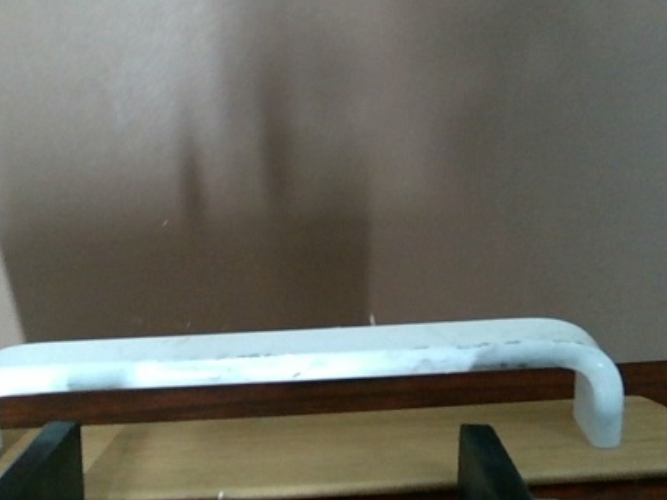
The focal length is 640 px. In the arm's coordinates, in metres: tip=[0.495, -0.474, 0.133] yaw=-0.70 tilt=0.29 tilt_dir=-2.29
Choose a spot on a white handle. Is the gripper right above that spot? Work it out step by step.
White handle: at (281, 368)
Going straight down, the gripper lands at: (270, 440)
Error right in the image ≈ 0.004 m
Error up in the image ≈ 0.024 m
Image right, in the arm's axes = (cos(yaw), sin(yaw)) = (cos(-0.70), sin(-0.70)) = (0.765, -0.644)
Image up, in the arm's axes = (-sin(yaw), cos(yaw)) = (0.644, 0.765)
Move = error right × image right + error up × image up = 0.004 × (0.765, -0.644) + 0.024 × (0.644, 0.765) = (0.019, 0.016) m
Goal = tip + move = (0.495, -0.474) + (0.019, 0.016) = (0.514, -0.458) m
Length of the move = √(0.019² + 0.016²) = 0.025 m
Lined up (within 0.02 m)? 0.025 ≥ 0.02, so no
